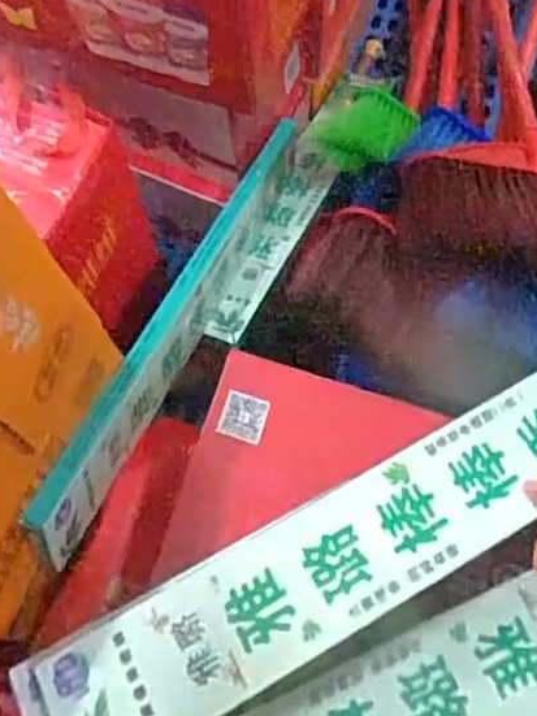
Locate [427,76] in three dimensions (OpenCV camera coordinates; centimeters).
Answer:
(25.5, -45.0, 117.7)

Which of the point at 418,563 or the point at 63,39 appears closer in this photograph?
the point at 418,563

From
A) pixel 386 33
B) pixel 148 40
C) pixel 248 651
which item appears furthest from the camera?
pixel 386 33

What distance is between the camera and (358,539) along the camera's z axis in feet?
1.626

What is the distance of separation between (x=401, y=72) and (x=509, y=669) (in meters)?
0.915

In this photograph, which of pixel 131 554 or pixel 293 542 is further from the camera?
pixel 131 554

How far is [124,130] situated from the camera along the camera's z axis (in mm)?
791

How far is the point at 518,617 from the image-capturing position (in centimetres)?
51.8

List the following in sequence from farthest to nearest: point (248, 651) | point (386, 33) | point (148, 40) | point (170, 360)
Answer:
1. point (386, 33)
2. point (170, 360)
3. point (148, 40)
4. point (248, 651)

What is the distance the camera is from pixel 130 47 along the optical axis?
595mm

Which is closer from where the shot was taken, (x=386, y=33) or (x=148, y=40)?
(x=148, y=40)

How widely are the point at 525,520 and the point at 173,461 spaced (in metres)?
0.271

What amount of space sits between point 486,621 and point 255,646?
0.478 feet

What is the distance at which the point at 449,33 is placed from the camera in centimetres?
113.8

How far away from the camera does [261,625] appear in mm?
480

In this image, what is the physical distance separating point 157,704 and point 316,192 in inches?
22.31

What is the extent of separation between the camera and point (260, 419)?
0.575 m

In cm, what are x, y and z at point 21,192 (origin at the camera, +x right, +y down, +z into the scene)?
(-20.0, -13.4, 60.4)

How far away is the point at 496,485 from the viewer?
0.506 metres

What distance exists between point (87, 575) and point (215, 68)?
39.7 centimetres

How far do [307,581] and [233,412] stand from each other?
13.3 cm

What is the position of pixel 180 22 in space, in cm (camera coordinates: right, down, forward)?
(-6.7, -25.2, 54.2)

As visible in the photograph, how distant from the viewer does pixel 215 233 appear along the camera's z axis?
2.437 ft
